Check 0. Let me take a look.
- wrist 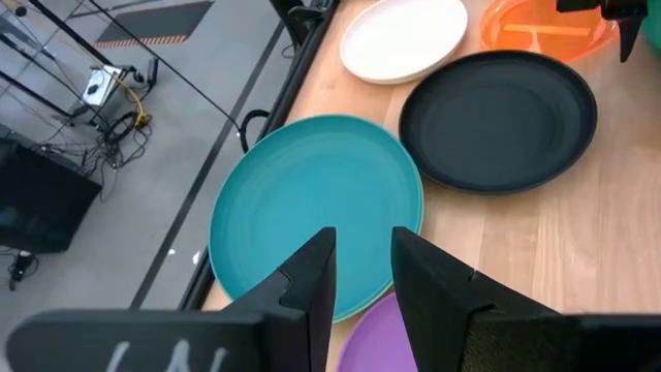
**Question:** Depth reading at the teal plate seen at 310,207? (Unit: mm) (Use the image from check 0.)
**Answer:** roughly 405 mm

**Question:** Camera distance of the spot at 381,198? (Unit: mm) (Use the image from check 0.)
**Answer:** roughly 372 mm

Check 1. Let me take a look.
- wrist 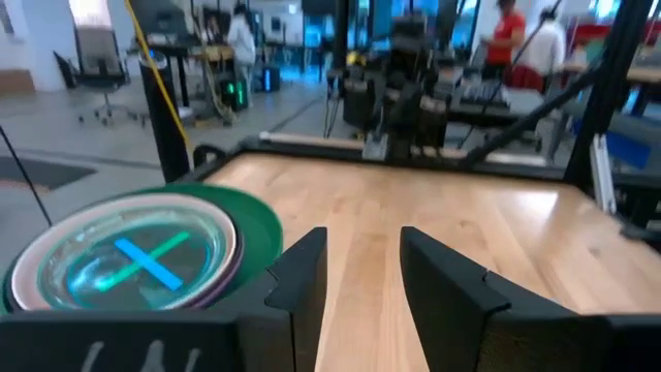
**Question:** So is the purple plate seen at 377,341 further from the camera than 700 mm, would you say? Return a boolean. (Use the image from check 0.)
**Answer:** false

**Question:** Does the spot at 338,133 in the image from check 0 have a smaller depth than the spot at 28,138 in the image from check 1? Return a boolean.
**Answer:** true

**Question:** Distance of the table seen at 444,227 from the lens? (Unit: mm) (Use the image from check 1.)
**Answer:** roughly 507 mm

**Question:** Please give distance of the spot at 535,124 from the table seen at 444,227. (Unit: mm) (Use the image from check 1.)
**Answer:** roughly 345 mm

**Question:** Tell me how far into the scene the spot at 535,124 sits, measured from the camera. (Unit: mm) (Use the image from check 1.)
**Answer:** roughly 669 mm

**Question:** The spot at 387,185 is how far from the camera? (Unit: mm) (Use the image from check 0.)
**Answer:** roughly 375 mm

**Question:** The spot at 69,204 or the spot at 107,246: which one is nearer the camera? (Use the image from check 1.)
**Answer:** the spot at 107,246

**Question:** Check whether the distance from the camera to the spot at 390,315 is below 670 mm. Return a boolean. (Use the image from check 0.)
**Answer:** true

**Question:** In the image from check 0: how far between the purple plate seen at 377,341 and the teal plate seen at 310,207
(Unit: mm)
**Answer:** roughly 168 mm

